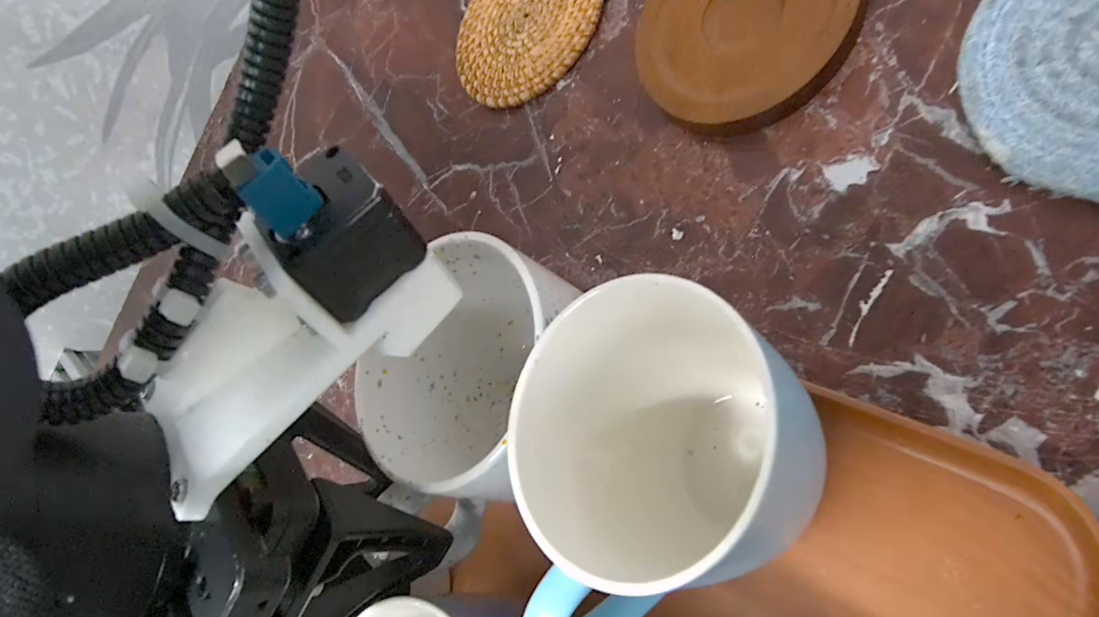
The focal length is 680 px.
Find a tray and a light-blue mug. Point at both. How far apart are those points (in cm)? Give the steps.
Tray: pixel (948, 574), depth ≈ 22.9 cm
Light-blue mug: pixel (613, 510), depth ≈ 21.1 cm
Offset across the image ≈ 11.7 cm
Depth offset = 22.9 - 21.1 = 1.8 cm
Distance = √(offset across the image² + depth offset²) = √(11.7² + 1.8²) = 11.8 cm
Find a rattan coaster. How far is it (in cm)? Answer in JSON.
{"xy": [533, 12], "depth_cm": 40.5}
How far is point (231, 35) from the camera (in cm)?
65.1
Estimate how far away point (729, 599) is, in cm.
26.5
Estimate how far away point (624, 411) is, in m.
0.23
